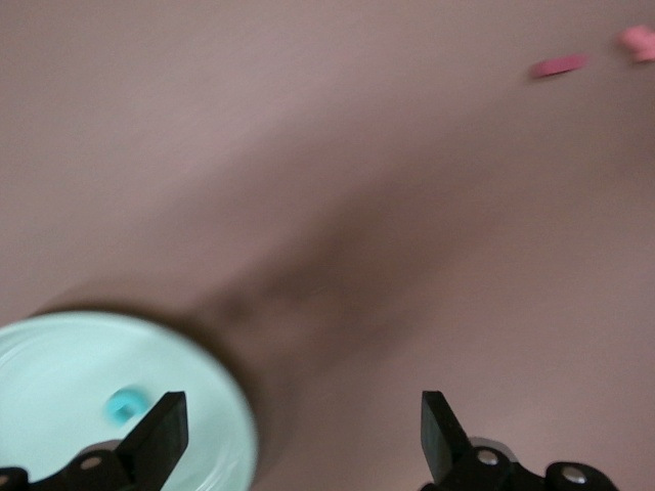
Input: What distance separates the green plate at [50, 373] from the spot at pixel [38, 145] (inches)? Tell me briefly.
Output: approx 5.5 inches
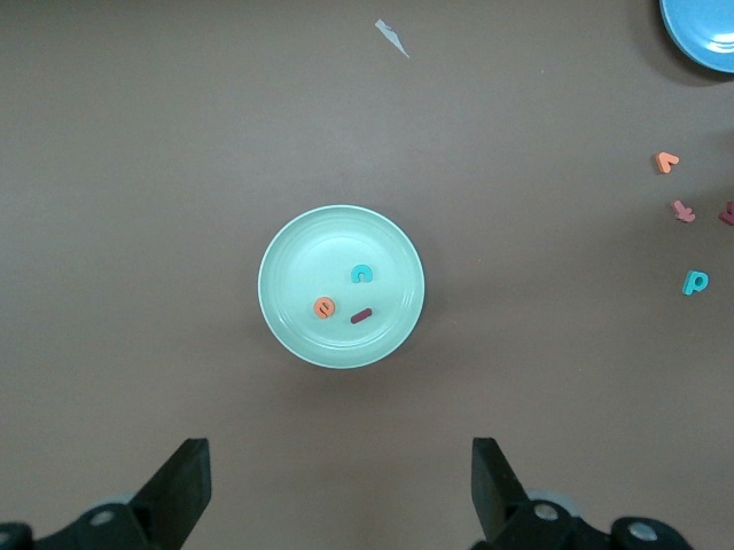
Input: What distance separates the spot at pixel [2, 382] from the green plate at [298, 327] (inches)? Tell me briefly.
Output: approx 15.1 inches
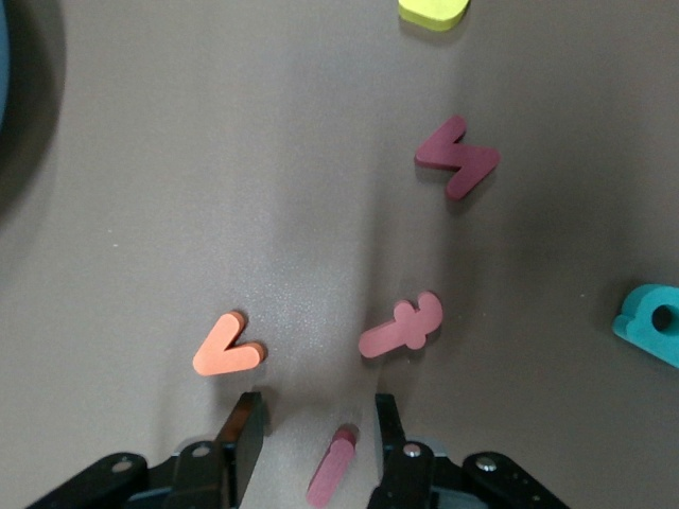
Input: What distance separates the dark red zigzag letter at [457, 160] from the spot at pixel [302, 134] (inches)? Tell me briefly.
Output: approx 2.3 inches
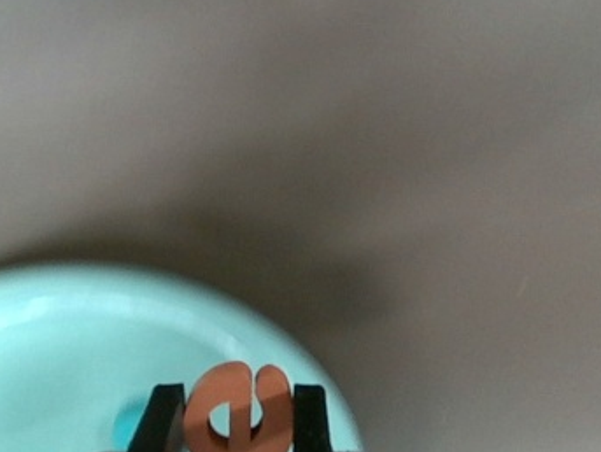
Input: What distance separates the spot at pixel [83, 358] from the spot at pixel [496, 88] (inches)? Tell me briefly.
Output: approx 6.5 inches
